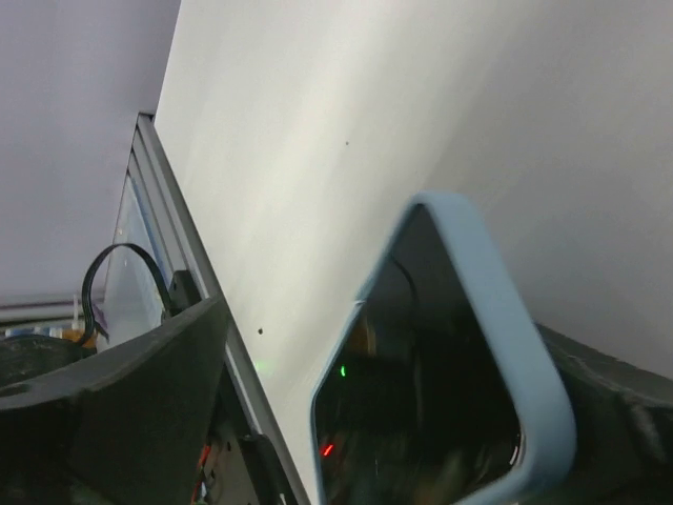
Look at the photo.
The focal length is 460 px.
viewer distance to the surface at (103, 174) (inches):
20.7
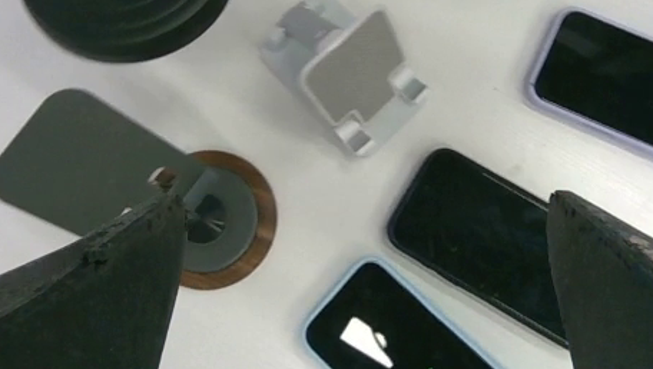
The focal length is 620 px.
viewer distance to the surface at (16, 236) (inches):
17.6
